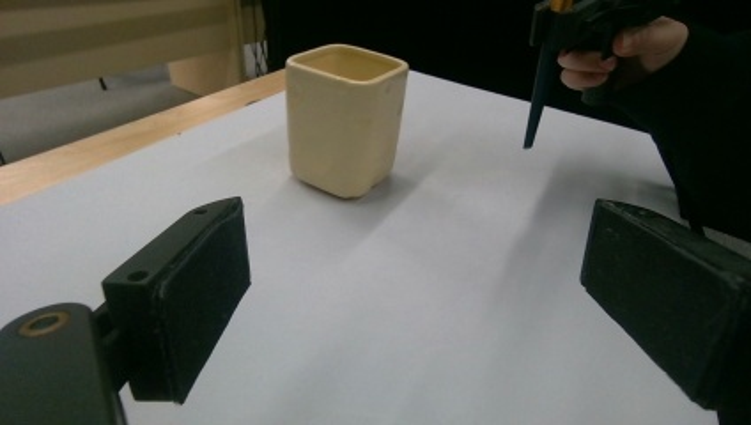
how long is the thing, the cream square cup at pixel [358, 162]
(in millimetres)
136
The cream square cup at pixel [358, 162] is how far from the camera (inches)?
12.7
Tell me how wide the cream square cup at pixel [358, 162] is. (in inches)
3.8
